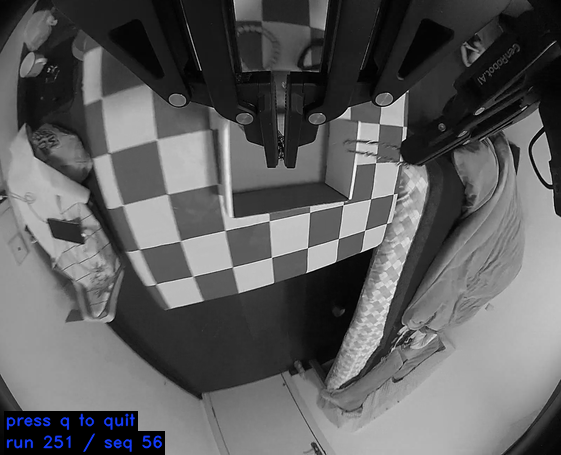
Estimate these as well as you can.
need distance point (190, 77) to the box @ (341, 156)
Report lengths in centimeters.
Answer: Looks like 28.6 centimetres.
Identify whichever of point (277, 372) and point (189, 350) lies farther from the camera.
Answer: Farther: point (277, 372)
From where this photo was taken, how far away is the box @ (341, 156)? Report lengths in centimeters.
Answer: It's 31.7 centimetres away.
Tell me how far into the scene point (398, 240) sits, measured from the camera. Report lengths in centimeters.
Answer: Point (398, 240) sits about 56.4 centimetres away.
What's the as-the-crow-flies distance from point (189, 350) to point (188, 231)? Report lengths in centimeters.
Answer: Around 129.1 centimetres.
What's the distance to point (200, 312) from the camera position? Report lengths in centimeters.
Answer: Looks like 102.1 centimetres.
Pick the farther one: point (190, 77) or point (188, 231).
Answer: That's point (188, 231).
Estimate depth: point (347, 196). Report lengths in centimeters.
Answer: It's 32.0 centimetres away.
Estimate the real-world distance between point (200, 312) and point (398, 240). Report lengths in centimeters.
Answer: About 100.7 centimetres, straight-line.
